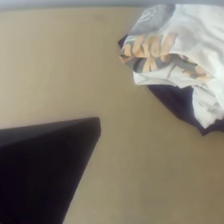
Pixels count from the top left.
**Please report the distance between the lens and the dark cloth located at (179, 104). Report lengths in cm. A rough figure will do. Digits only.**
40

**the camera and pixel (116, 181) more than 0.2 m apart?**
yes

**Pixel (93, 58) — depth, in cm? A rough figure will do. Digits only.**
46

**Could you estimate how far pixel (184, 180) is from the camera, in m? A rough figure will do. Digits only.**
0.35

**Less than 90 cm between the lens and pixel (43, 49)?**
yes

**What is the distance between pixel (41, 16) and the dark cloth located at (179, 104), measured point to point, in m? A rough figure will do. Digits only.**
0.42

